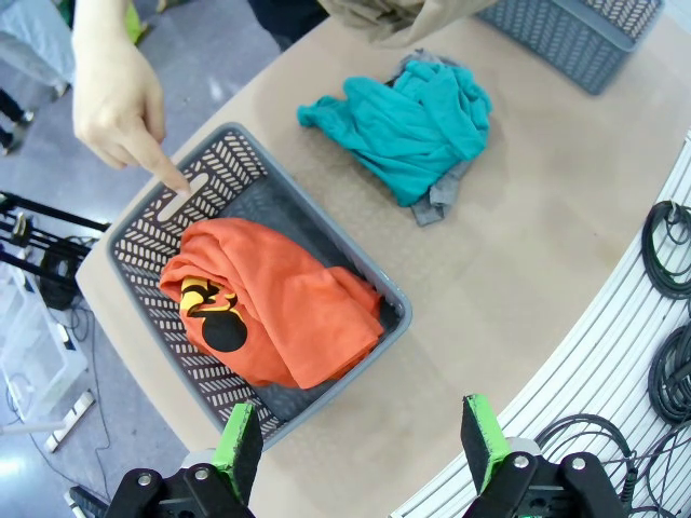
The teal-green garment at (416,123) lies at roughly 17.7 inches from the camera.
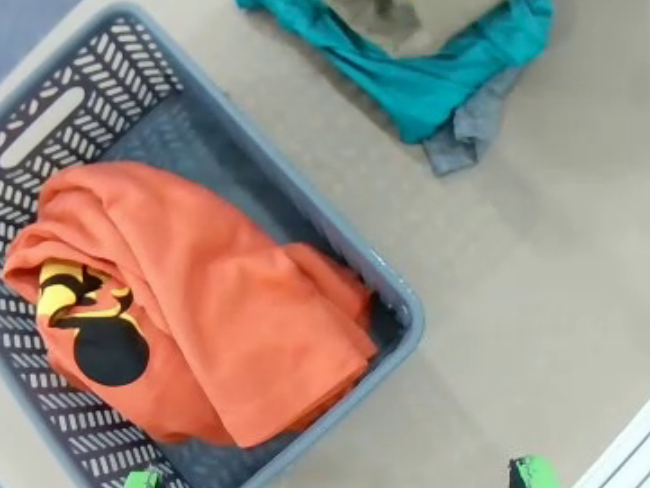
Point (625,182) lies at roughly 18.6 inches from the camera.
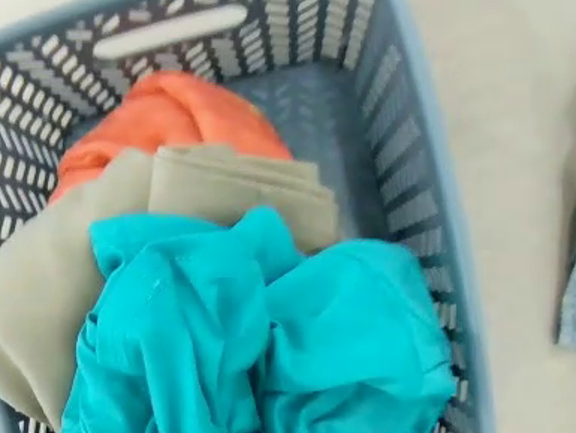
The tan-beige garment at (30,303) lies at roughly 7.7 inches from the camera.
